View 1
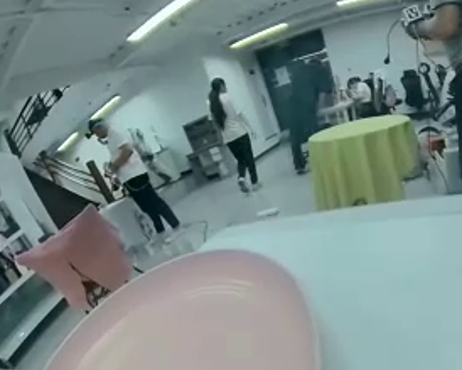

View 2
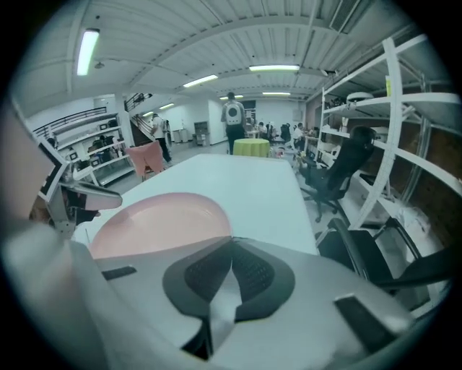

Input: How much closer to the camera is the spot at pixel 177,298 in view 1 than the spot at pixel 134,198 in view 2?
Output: 12.3 cm
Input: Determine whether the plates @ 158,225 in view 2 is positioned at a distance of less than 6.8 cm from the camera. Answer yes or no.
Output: no
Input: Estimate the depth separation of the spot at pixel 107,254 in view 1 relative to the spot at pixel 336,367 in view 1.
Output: 165.5 cm
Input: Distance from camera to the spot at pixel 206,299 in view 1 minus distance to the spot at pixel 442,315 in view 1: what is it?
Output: 6.5 cm
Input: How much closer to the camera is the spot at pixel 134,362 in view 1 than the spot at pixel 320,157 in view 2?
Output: 250.1 cm
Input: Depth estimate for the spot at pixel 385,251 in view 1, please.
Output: 20.1 cm
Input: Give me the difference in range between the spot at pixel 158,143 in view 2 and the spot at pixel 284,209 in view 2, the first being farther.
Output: 150.4 cm
